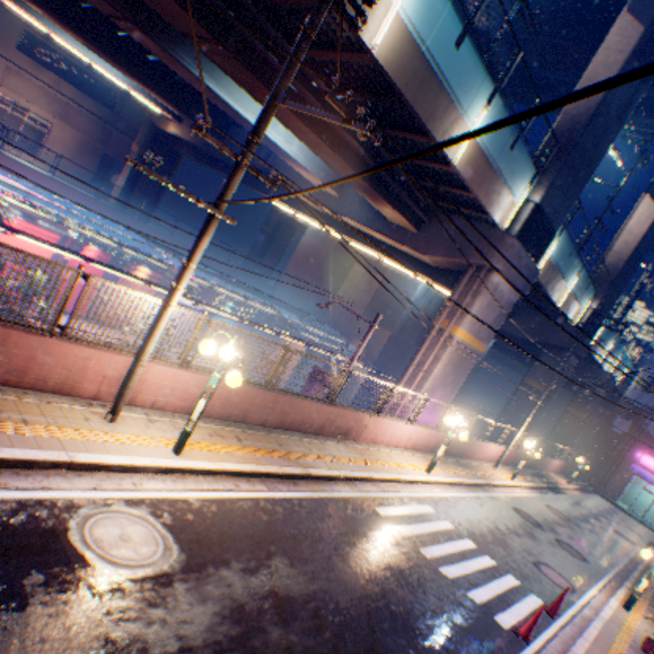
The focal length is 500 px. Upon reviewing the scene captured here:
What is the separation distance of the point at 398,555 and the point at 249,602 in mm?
4667

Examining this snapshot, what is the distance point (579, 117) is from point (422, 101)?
9319 millimetres

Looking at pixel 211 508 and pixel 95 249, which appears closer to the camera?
pixel 211 508

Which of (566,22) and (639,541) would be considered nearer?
(639,541)

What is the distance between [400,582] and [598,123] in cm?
1960

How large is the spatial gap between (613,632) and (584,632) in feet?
6.01

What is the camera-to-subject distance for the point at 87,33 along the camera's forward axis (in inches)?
1069

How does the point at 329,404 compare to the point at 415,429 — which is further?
the point at 415,429

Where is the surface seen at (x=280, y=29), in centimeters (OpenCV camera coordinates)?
(-118, -808, 1518)

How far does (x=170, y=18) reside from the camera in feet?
48.4

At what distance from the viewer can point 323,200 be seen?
26991 mm

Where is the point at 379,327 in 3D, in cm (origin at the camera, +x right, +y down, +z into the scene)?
(380, 23, 3516)

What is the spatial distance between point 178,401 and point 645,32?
21846mm

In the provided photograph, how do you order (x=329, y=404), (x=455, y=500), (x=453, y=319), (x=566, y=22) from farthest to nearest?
1. (x=566, y=22)
2. (x=453, y=319)
3. (x=455, y=500)
4. (x=329, y=404)

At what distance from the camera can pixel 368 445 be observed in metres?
16.5

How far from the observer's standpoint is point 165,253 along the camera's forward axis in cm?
2732

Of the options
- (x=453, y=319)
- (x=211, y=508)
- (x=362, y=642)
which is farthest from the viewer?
(x=453, y=319)

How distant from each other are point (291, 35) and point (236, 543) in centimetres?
1382

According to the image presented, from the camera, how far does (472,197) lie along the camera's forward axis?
1894 cm

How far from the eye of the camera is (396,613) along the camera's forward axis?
8129 millimetres

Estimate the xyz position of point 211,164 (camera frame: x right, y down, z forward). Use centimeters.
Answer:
(-765, -1075, 3658)

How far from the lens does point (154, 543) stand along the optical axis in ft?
22.7

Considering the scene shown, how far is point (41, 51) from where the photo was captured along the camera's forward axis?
45.3 meters
